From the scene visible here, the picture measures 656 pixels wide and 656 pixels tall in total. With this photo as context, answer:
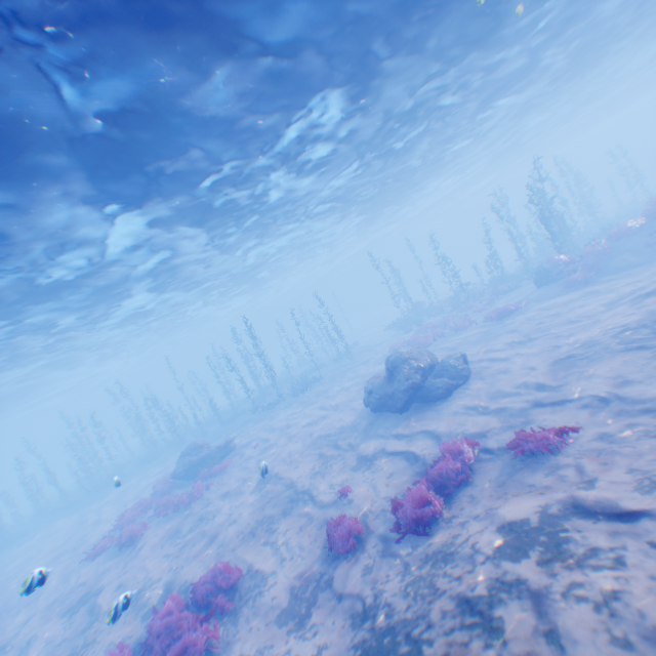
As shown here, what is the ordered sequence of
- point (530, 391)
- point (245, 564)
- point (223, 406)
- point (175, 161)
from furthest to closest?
1. point (223, 406)
2. point (175, 161)
3. point (530, 391)
4. point (245, 564)

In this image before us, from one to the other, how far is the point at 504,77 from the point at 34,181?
22.9 m

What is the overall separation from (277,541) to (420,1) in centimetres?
1708

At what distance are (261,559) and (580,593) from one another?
844cm

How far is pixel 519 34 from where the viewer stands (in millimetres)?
14773

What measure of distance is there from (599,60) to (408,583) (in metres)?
35.4

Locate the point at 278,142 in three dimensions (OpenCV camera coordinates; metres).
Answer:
(-2.08, -7.73, 13.71)

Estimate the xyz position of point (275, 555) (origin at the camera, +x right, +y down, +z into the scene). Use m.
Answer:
(-1.52, 6.55, 9.47)

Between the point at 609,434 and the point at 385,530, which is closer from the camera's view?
the point at 609,434

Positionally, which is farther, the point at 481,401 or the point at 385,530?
the point at 481,401

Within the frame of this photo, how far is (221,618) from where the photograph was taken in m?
8.13

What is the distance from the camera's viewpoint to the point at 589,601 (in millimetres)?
3623

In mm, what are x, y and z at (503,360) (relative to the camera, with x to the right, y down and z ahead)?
(7817, 1436, 14586)

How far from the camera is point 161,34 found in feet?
23.8

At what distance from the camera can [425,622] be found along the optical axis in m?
4.62

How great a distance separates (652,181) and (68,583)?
80.4 meters

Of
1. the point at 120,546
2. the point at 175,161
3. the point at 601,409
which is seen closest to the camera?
the point at 601,409

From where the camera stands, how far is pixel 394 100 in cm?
1505

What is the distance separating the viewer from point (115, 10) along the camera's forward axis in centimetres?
640

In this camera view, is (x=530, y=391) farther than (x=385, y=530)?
Yes

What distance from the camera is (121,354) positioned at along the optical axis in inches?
1802

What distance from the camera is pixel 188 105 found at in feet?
31.1

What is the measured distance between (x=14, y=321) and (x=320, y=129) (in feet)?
62.8
